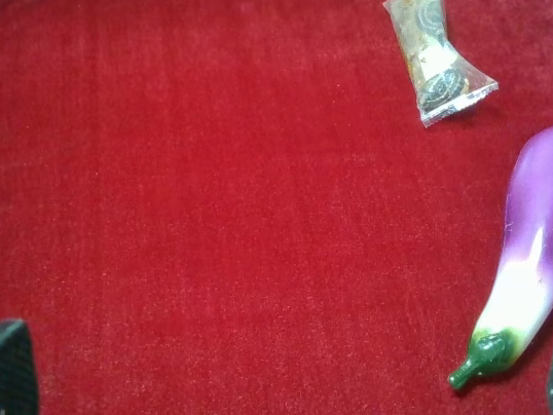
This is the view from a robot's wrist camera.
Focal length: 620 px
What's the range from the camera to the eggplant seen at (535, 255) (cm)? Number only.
37.4
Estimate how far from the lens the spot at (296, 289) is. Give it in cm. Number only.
40.3
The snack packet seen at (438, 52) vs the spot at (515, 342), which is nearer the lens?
spot at (515, 342)
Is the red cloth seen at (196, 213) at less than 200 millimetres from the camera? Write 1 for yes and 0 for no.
0
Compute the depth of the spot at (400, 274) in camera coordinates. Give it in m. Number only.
0.408
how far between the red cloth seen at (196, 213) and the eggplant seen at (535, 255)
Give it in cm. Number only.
21.7
